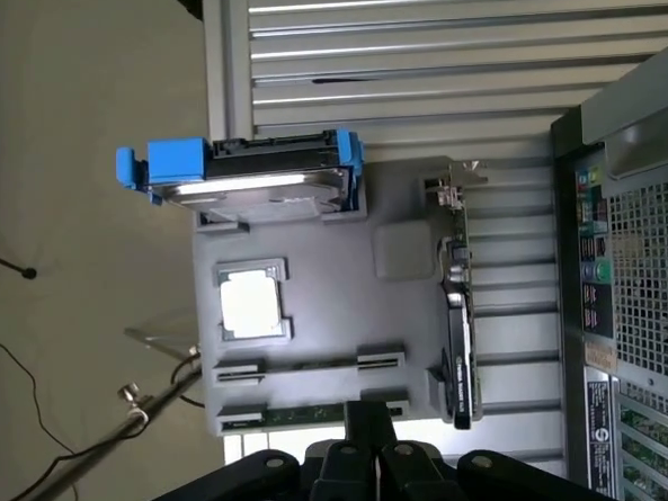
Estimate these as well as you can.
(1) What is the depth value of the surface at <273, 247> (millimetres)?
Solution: 354 millimetres, roughly.
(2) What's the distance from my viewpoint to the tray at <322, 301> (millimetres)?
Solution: I'd say 353 millimetres.
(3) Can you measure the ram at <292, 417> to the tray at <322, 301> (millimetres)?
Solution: Somewhere around 92 millimetres.
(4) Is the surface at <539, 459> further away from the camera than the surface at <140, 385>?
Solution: No
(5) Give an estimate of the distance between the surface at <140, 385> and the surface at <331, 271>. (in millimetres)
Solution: Straight line: 1070 millimetres.
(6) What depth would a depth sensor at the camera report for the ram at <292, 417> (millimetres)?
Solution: That's 339 millimetres.
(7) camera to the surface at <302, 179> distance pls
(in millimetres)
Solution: Estimated at 213 millimetres.
